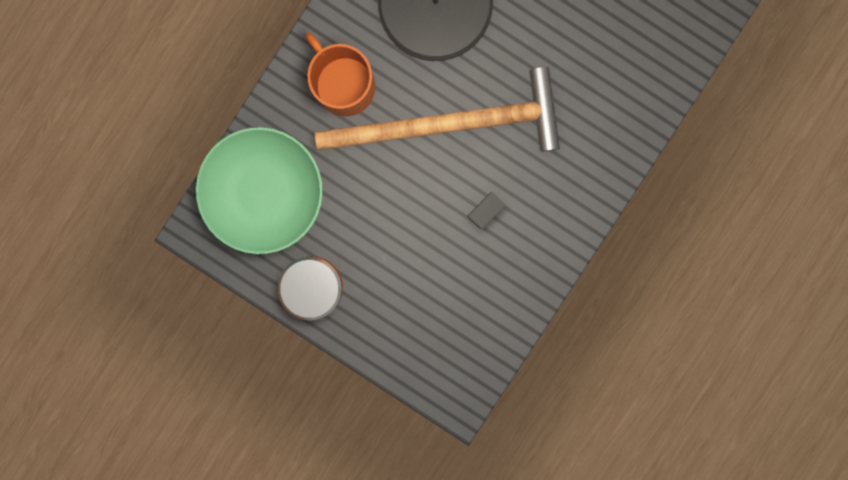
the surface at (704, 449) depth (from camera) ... 224 cm.
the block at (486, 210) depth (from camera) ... 132 cm.
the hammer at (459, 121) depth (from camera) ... 132 cm.
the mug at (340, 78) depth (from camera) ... 134 cm.
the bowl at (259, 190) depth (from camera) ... 135 cm.
